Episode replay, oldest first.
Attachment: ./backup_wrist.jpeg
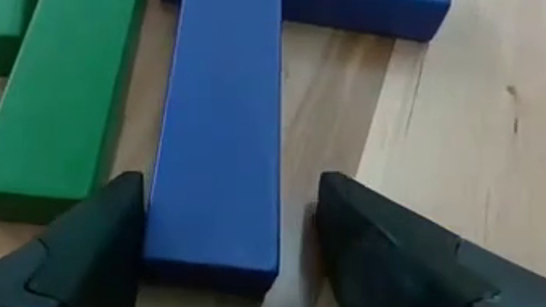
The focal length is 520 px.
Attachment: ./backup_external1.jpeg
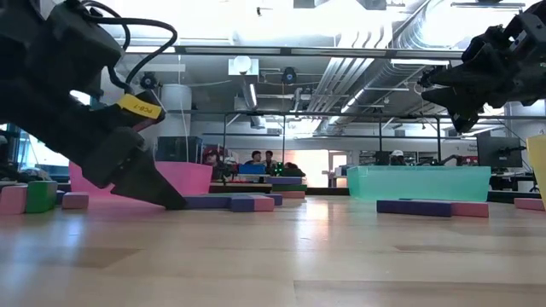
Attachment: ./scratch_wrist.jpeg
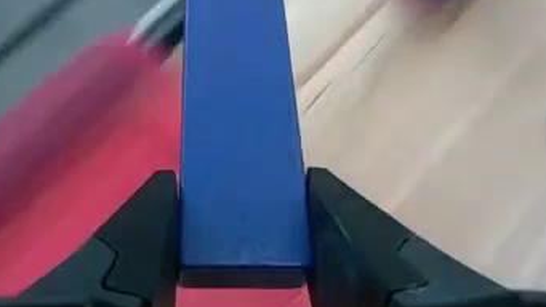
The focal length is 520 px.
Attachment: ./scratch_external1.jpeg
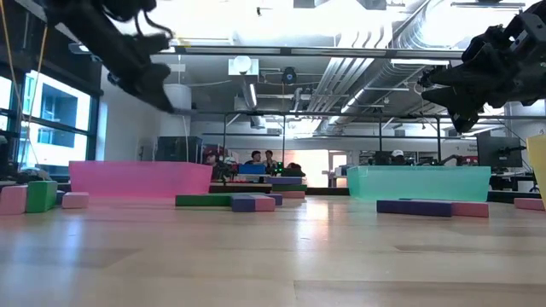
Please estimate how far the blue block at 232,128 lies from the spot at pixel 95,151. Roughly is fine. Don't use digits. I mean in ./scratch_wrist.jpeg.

two hundred forty-four millimetres

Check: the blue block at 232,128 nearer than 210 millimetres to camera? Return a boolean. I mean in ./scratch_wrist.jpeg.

true

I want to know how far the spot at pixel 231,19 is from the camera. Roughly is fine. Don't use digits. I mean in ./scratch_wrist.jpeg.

one hundred twenty-two millimetres

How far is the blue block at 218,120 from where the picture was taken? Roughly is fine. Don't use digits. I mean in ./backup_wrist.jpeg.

one hundred five millimetres

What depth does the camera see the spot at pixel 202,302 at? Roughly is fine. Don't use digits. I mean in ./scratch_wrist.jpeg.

two hundred sixty-nine millimetres

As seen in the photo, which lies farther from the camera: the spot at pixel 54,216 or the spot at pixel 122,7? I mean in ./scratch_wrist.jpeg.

the spot at pixel 122,7

